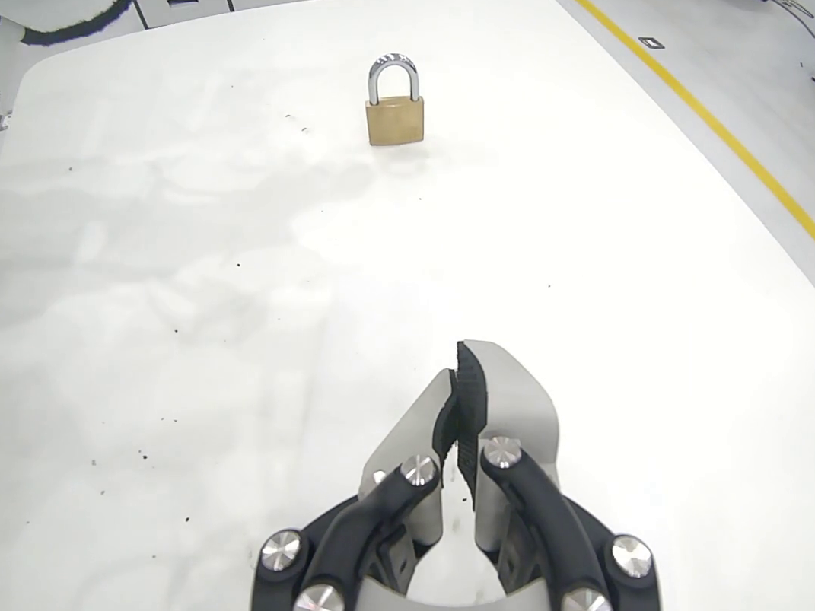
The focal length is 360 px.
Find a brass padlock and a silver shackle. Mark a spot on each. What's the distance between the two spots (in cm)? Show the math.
Brass padlock: at (394, 120), depth ≈ 28.2 cm
Silver shackle: at (391, 58), depth ≈ 24.4 cm
Difference in the image plane ≈ 2.0 cm
Depth difference = 28.2 − 24.4 = 3.8 cm
Total distance = √(difference in the image plane² + depth difference²) = √(2.0² + 3.8²) = 4.3 cm
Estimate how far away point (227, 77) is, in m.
0.324
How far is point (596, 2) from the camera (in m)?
2.177
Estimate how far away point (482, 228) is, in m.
0.270
